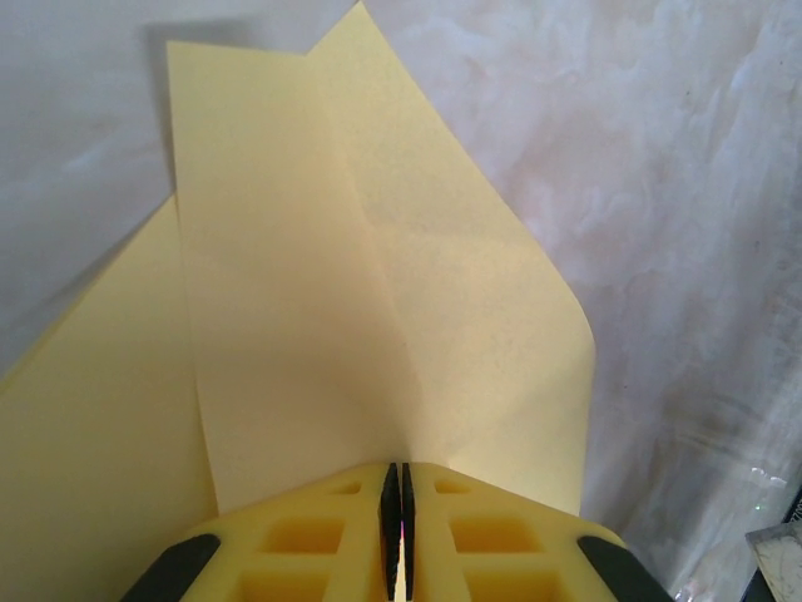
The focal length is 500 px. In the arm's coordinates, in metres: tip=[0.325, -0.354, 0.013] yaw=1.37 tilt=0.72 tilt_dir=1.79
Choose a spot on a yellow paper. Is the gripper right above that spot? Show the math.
Yellow paper: at (104, 469)
Going straight down, the gripper lands at: (391, 481)
Error right in the image ≈ -0.048 m
Error up in the image ≈ 0.018 m
Image right, in the arm's axes = (cos(yaw), sin(yaw)) = (cos(1.37), sin(1.37)) = (0.199, 0.980)
Image up, in the arm's axes = (-sin(yaw), cos(yaw)) = (-0.980, 0.199)
Move = error right · image right + error up · image up = -0.048 · (0.199, 0.980) + 0.018 · (-0.980, 0.199) = (-0.027, -0.043) m
Goal = tip + move = (0.325, -0.354) + (-0.027, -0.043) = (0.298, -0.397) m
Length of the move = √((-0.027)² + (-0.043)²) = 0.051 m
Lined up (within 0.02 m)? 0.051 ≥ 0.02, so no
